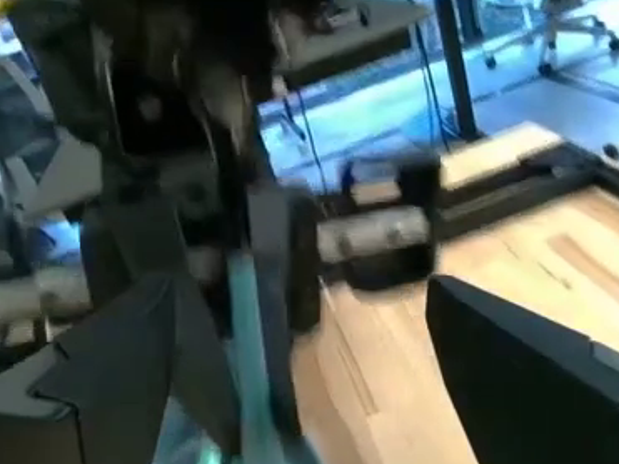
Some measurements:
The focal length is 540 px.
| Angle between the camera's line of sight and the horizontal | 32° |
